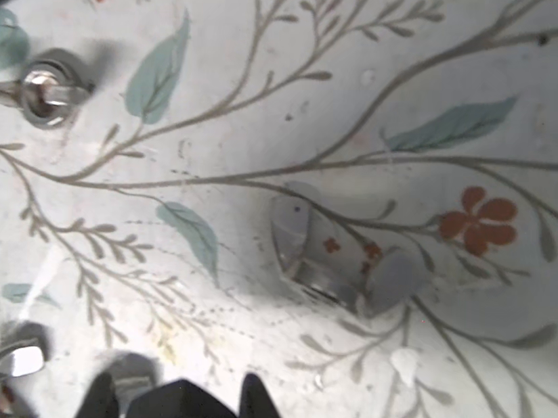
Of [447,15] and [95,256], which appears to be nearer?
[447,15]

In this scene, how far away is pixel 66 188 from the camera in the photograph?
0.452 ft

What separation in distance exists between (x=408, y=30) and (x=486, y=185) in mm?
40

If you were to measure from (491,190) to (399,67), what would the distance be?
35 millimetres

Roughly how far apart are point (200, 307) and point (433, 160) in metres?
0.074

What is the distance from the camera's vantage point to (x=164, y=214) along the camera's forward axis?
13.5 centimetres

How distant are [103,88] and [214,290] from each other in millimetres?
66

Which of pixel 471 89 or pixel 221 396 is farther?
pixel 221 396

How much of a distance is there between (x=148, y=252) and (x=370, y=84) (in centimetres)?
7.8

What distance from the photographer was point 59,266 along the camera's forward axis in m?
0.144

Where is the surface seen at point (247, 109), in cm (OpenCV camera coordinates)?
(-0.9, -2.6, 12.6)

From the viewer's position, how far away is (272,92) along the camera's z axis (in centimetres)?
12.4

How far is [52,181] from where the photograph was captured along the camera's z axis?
0.453 feet

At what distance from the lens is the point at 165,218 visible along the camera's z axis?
13.6 cm

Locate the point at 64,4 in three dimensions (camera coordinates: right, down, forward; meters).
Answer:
(-0.066, -0.059, 0.126)

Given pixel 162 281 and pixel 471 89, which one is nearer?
pixel 471 89

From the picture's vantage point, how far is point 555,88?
11.7cm

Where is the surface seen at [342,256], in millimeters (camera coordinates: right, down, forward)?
(15, 11, 131)

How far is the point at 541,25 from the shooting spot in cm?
11.5

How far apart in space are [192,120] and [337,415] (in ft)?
0.284

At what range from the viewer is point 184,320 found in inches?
5.56
